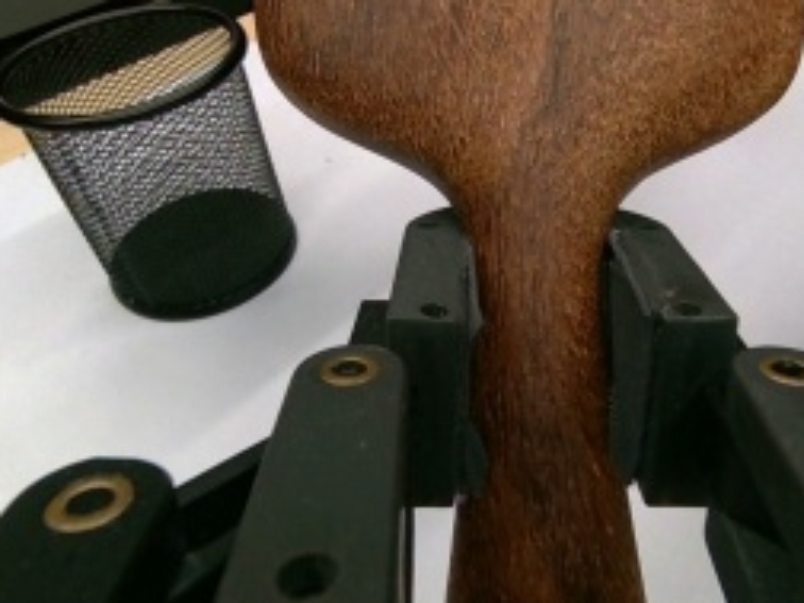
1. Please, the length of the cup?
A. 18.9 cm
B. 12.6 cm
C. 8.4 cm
B. 12.6 cm
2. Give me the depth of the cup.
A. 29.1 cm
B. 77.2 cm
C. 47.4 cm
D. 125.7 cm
A. 29.1 cm
